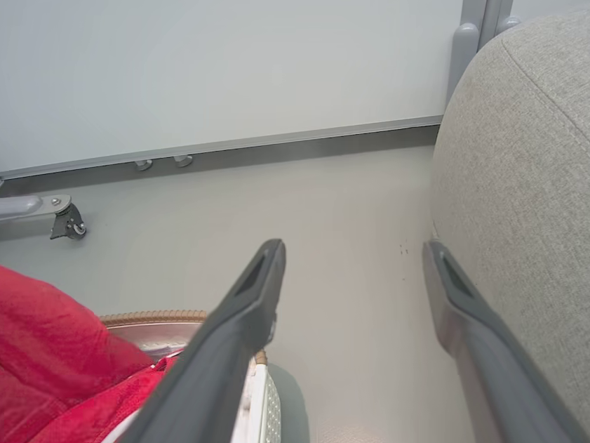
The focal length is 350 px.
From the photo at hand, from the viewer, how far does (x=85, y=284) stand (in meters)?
0.663

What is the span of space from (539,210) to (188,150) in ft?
2.247

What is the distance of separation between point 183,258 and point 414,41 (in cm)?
54.5

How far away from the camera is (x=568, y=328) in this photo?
0.161 meters

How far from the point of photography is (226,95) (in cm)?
66.6

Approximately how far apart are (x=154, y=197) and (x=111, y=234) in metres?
0.114

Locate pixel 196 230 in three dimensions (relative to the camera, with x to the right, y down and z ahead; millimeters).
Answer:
(-187, 18, 697)

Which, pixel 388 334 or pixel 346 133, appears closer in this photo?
pixel 388 334

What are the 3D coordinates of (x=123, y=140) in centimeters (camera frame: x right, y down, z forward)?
(-33.9, -16.1, 75.4)

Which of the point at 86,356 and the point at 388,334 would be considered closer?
the point at 86,356

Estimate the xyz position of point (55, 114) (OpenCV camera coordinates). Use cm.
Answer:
(-45.0, -20.0, 72.1)

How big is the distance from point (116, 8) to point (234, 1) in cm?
18.1

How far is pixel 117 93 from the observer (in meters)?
0.678

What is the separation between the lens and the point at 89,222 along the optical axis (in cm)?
78.4

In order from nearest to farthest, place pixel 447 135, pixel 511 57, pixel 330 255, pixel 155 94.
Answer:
pixel 511 57, pixel 447 135, pixel 330 255, pixel 155 94

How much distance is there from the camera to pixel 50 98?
698mm

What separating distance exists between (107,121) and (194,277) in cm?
35.8

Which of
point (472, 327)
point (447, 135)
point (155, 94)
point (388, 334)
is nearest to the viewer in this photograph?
point (472, 327)

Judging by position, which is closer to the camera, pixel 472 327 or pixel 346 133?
pixel 472 327

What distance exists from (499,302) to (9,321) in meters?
0.352

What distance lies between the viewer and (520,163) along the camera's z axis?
0.219 m

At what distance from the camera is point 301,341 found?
19.37 inches

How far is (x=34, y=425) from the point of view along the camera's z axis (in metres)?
0.264
